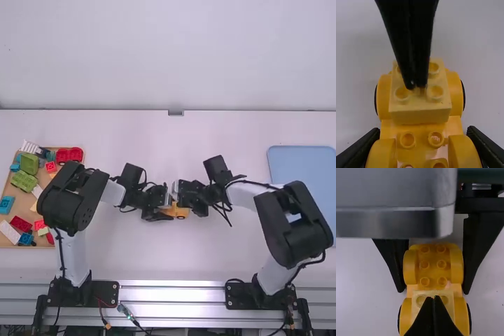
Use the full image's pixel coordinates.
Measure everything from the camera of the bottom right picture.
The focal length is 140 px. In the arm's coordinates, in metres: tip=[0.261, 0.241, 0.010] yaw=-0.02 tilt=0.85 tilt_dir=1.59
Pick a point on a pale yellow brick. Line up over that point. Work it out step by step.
Pale yellow brick: pixel (449, 302)
Spot straight below the gripper: (435, 306)
Error right in the picture ~ 0.012 m
Error up in the picture ~ 0.001 m
Picture right, in the arm's axes = (cos(yaw), sin(yaw)) = (cos(-0.02), sin(-0.02)) = (1.000, -0.020)
Picture up, in the arm's axes = (-sin(yaw), cos(yaw)) = (0.020, 1.000)
Move = error right * picture right + error up * picture up = 0.012 * (1.000, -0.020) + 0.001 * (0.020, 1.000) = (0.012, 0.001) m
Target = tip + move = (0.261, 0.241) + (0.012, 0.001) = (0.273, 0.242) m
Distance to move = sqrt(0.012**2 + 0.001**2) = 0.012 m
Already lined up (within 0.02 m)? 0.012 < 0.02, so yes
